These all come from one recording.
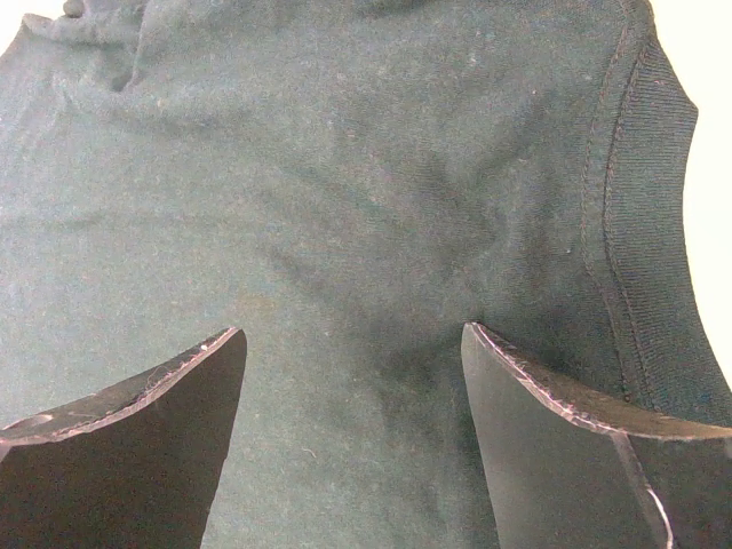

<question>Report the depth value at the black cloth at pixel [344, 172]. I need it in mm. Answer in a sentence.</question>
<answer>I'd estimate 190 mm.</answer>
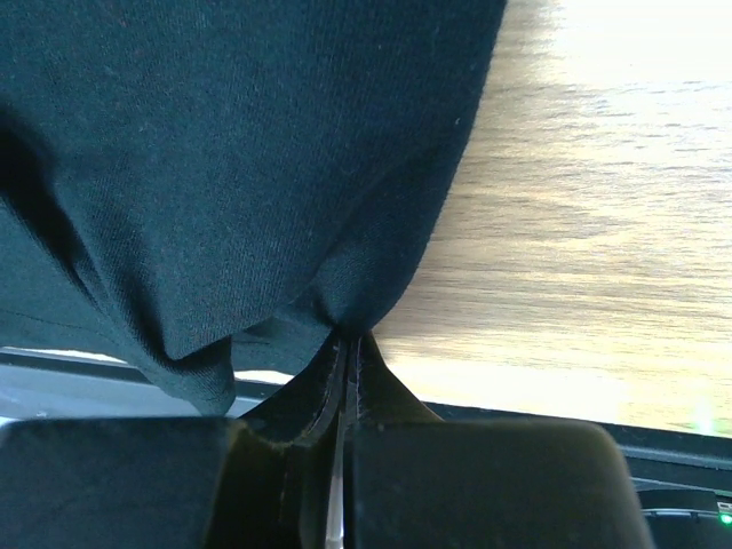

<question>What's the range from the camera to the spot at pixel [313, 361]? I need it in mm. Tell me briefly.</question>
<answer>109 mm.</answer>
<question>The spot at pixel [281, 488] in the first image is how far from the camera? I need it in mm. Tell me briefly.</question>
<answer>Estimated at 213 mm.</answer>
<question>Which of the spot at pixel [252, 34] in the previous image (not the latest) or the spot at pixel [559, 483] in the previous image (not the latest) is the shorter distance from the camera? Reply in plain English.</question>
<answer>The spot at pixel [559, 483] in the previous image (not the latest), it seems.</answer>
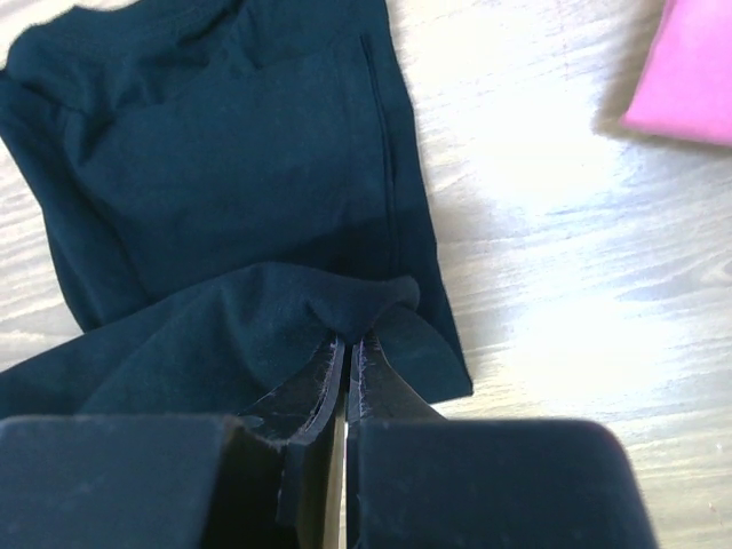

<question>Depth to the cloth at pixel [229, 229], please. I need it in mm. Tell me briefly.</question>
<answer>Roughly 286 mm.</answer>
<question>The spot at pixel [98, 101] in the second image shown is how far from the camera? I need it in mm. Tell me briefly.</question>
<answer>About 86 mm from the camera.</answer>
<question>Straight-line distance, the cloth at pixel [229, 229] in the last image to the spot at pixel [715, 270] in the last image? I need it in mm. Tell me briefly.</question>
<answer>Estimated: 285 mm.</answer>
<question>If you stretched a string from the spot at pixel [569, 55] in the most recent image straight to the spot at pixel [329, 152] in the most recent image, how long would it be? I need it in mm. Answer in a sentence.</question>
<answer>I get 141 mm.</answer>
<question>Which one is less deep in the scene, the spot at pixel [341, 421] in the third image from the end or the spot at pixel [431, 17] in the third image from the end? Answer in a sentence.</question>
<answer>The spot at pixel [431, 17] in the third image from the end is nearer.</answer>
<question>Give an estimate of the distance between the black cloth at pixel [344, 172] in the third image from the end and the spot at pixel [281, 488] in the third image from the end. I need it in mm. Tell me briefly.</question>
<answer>Just about 150 mm.</answer>
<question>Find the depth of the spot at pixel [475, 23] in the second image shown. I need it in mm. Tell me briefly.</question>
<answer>About 64 mm from the camera.</answer>
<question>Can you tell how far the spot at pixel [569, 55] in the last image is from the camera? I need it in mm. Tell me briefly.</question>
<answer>241 mm.</answer>
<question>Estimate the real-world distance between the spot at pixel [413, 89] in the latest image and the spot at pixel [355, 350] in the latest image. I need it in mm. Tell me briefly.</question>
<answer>193 mm</answer>
